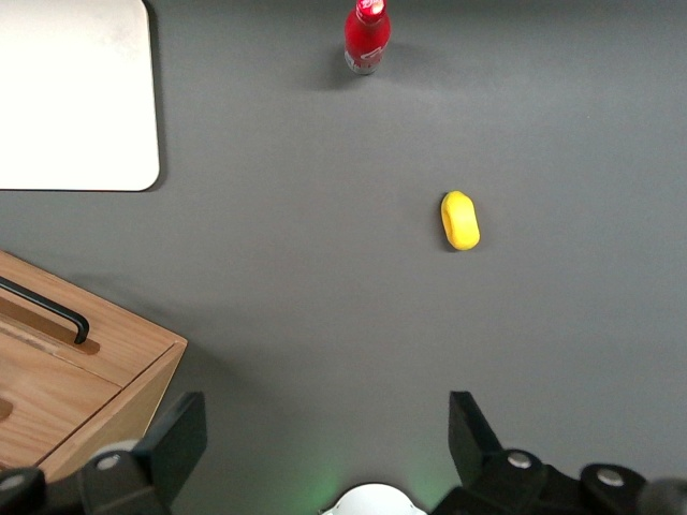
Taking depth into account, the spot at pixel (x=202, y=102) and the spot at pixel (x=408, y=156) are 29.9 cm apart.
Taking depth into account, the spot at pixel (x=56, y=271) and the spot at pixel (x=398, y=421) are 58.2 cm apart.
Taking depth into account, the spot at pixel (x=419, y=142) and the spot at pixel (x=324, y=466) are 54.5 cm apart.
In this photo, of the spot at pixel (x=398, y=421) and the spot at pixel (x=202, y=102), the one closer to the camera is the spot at pixel (x=202, y=102).
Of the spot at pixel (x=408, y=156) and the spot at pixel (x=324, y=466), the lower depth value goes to the spot at pixel (x=408, y=156).
